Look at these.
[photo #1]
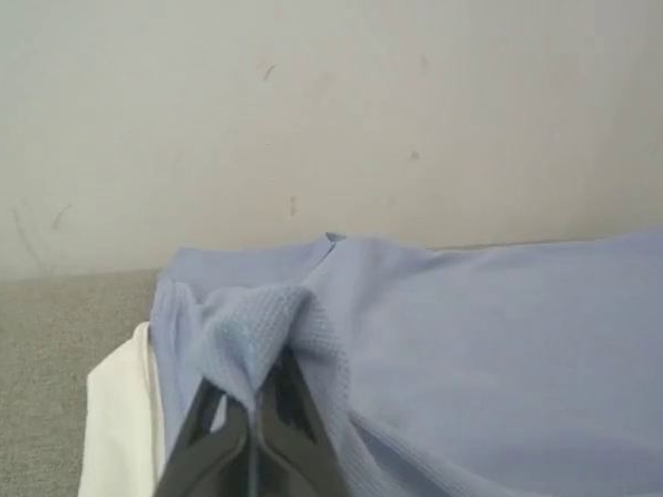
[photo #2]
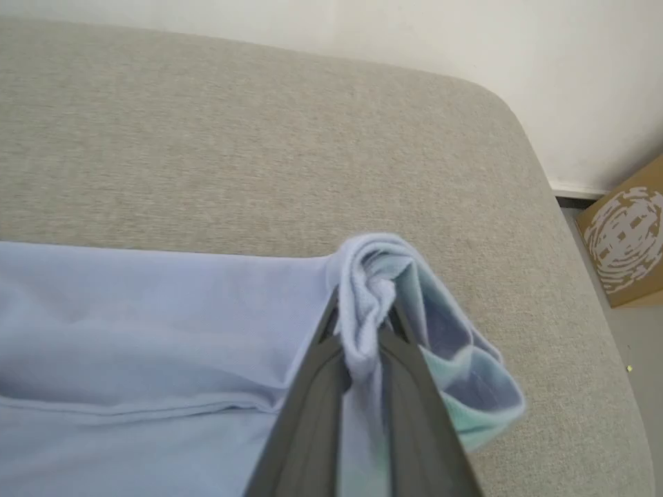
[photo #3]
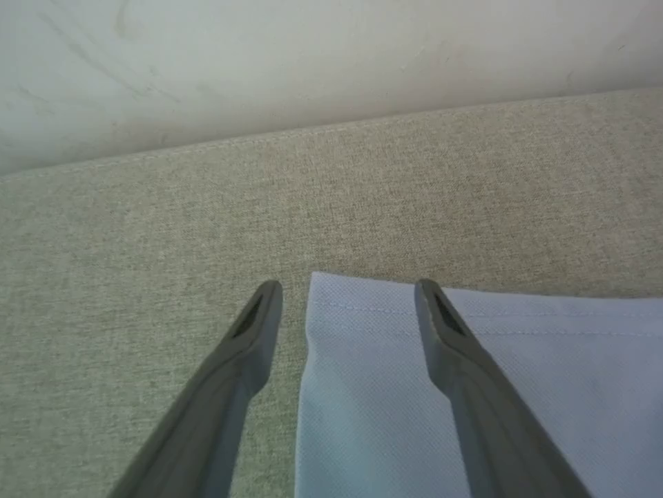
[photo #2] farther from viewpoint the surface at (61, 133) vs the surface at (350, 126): the surface at (350, 126)
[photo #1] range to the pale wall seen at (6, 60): 425 mm
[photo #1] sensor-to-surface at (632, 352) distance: 313 mm
